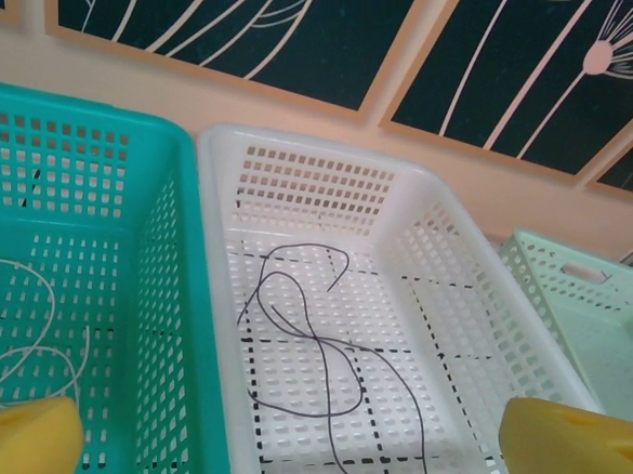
Input: To bring the white basket at pixel 424,294 to the middle of the view, should the viewport pan left or right?
A: left B: right
Output: B
Input: Say the teal basket at pixel 76,189 is blown rightward. Does it drift toward the middle or the edge of the image?
A: the middle B: the edge
Output: A
Input: Poking the white basket at pixel 424,294 so it moves away from the image's vertical centre line: left or right side?
A: left B: right
Output: A
